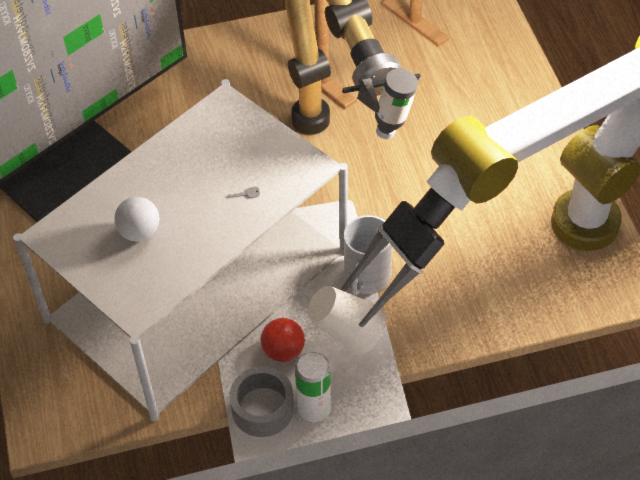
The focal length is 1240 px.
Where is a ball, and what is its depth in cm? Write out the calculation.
Pixel: (136, 219)
Endpoints: (114, 219), (158, 219)
Size in the image = 158 - 114 = 44 px
Physical size ~ 6.5 cm
Depth = focal length * physical size / size in the image = 1240 * 6.5 / 44 = 183.2 cm
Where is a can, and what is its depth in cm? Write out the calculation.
Pixel: (313, 387)
Endpoints: (296, 388), (330, 386)
Size in the image = sqrt((330 - 296)**2 + (388 - 386)**2) = 34 px
Physical size ~ 5.1 cm
Depth = focal length * physical size / size in the image = 1240 * 5.1 / 34 = 186.0 cm
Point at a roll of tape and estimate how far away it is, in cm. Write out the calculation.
Pixel: (257, 382)
Endpoints: (261, 367), (261, 436)
Size in the image = 436 - 367 = 69 px
Physical size ~ 10.8 cm
Depth = focal length * physical size / size in the image = 1240 * 10.8 / 69 = 194.1 cm
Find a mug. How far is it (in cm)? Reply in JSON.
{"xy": [377, 266], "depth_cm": 202.2}
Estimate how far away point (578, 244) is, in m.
2.116
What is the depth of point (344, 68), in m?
2.397
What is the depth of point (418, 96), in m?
2.350
